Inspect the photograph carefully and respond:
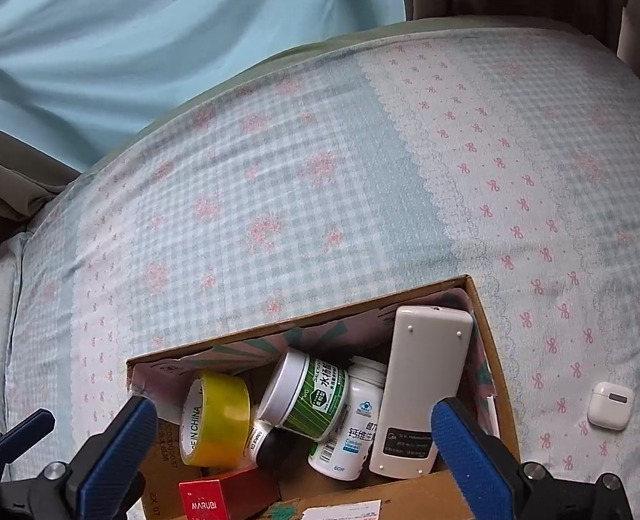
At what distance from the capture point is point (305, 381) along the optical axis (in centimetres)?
26.6

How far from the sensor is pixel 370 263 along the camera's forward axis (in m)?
0.38

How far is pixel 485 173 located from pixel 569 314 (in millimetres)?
208

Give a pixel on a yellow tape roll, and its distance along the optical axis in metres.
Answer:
[216, 423], 0.277 metres

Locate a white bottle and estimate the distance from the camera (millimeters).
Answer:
(350, 433), 266 millimeters

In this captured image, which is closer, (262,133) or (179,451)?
(179,451)

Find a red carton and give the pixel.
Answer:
(216,500)

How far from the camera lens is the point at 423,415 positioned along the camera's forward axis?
239 mm

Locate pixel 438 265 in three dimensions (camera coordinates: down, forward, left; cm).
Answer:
(0.4, 36.6, -13.8)

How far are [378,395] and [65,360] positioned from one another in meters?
0.59

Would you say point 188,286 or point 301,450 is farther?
point 188,286

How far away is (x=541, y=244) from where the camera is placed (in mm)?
335

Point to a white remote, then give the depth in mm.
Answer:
[419, 385], 239 mm

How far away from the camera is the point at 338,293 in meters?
0.38

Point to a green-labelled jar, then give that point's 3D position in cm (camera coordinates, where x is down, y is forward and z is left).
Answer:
[306, 397], at (11.6, 26.2, 1.0)

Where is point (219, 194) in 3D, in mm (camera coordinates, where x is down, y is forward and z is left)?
(-108, 507, 158)

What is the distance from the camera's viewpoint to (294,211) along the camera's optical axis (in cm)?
44.6

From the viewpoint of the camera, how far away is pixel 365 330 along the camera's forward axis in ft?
0.94

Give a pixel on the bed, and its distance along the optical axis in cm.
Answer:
(291, 184), 46.7 cm

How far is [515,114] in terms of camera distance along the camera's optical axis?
0.40 metres

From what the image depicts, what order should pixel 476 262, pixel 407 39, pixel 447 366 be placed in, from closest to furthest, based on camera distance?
pixel 447 366 < pixel 476 262 < pixel 407 39

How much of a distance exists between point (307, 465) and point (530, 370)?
265mm

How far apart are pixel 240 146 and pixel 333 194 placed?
0.21m
